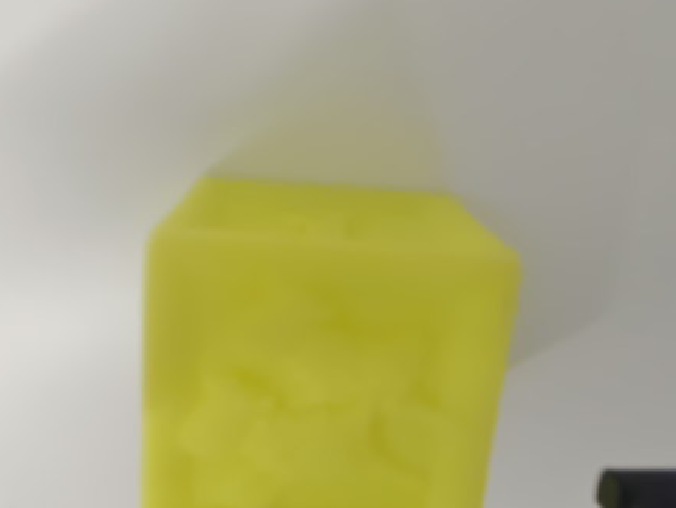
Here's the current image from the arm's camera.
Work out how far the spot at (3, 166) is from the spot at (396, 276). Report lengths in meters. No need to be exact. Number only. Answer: 0.09
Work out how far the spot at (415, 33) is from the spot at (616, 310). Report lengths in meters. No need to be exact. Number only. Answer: 0.07
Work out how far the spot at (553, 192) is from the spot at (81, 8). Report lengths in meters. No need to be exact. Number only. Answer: 0.10
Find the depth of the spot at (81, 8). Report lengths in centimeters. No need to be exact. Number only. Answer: 15
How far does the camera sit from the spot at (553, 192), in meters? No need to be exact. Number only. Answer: 0.16
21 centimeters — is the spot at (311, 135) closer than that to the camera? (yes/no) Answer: Yes.
